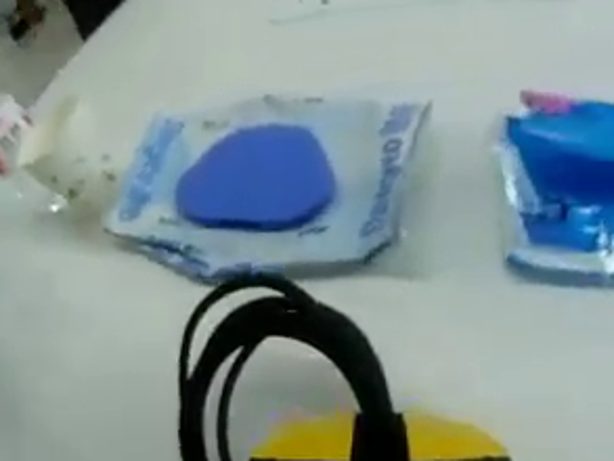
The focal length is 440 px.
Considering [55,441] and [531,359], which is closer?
[531,359]

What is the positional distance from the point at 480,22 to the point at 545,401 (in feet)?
0.896

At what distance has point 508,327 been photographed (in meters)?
0.171

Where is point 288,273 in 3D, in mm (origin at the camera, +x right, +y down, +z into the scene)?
(-10, 22, 232)

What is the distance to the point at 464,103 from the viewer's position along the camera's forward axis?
25.1 cm

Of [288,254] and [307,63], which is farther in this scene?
[307,63]

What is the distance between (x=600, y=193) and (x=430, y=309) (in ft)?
0.312

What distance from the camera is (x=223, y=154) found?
0.289 meters

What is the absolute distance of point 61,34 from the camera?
12.145 feet

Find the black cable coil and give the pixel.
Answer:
(244, 348)

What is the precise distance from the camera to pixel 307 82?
323 millimetres

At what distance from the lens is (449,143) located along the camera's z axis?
238mm

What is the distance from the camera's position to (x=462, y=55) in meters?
0.278

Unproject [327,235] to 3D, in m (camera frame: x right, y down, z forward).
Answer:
(0.011, 0.003, 0.227)

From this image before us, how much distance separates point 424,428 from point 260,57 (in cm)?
35.0

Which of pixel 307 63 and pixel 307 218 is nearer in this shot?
pixel 307 218

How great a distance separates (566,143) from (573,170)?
0.042 feet

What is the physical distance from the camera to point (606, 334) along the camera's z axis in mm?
150
